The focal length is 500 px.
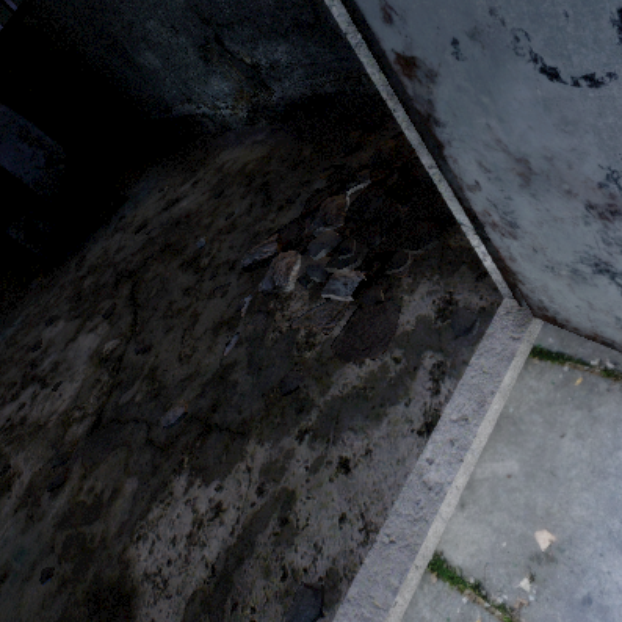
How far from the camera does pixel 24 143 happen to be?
671 centimetres

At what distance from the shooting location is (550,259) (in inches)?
68.7

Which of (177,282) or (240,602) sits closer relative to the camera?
(240,602)

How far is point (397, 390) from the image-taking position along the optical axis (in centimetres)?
256

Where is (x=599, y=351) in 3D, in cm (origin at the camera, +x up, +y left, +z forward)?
(-18, -128, 211)

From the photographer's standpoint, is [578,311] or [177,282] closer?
[578,311]

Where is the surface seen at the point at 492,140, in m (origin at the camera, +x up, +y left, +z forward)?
(0.52, -0.55, 1.42)

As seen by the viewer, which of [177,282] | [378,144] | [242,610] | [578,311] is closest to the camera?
[578,311]

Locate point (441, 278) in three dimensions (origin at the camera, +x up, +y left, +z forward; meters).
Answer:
(0.20, -0.76, 2.83)

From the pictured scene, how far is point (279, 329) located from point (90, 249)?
4.66m

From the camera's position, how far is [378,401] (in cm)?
260

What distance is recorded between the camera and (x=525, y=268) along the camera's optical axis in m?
1.95

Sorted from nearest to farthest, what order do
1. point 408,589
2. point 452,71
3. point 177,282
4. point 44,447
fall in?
point 452,71, point 408,589, point 44,447, point 177,282

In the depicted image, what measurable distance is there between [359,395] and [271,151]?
3.77 meters

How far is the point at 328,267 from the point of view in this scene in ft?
11.0

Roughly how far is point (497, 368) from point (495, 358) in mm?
59

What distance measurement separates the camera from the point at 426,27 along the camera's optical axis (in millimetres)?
1224

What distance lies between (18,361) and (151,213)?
216 centimetres

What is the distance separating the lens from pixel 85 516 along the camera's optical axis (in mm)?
3534

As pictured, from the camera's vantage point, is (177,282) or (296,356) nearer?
(296,356)

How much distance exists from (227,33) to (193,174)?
2.04 m

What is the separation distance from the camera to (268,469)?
280cm

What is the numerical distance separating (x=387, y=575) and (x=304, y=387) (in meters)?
1.14
